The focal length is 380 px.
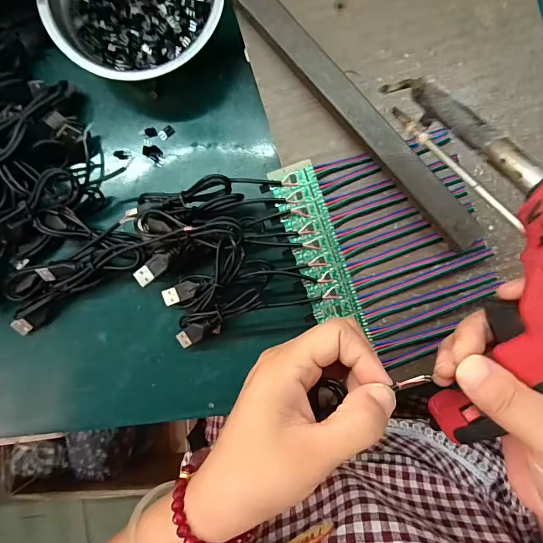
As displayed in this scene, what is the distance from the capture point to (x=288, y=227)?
27.2cm

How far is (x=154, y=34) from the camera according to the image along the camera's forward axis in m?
0.319

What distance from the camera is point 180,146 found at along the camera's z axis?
32.1cm

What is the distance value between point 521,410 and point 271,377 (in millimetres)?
116

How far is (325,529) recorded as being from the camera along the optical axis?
20.9 cm

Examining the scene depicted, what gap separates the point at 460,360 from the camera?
17.8 cm

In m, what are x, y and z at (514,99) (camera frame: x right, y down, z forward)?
(0.169, -0.118, 0.253)

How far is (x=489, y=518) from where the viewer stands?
0.228 m

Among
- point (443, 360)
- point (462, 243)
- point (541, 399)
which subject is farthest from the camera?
point (462, 243)

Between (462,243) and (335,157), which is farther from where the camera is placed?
(335,157)

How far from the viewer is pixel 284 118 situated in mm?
279

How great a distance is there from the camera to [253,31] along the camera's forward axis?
28.2 cm

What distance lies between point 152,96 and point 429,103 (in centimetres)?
22.2

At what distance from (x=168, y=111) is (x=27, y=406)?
26.1 centimetres

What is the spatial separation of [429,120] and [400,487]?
242mm

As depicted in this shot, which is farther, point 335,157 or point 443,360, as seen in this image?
point 335,157

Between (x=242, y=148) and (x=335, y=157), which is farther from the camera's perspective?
(x=242, y=148)

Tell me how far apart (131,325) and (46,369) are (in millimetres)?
78

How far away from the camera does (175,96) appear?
0.326 m

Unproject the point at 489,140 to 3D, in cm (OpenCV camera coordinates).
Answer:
(10.0, -5.9, 16.8)

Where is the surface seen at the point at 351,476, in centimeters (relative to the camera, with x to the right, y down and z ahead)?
(5.6, 14.1, 24.5)

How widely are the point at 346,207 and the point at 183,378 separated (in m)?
0.184

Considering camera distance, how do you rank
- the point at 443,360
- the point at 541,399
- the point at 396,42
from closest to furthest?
1. the point at 541,399
2. the point at 443,360
3. the point at 396,42
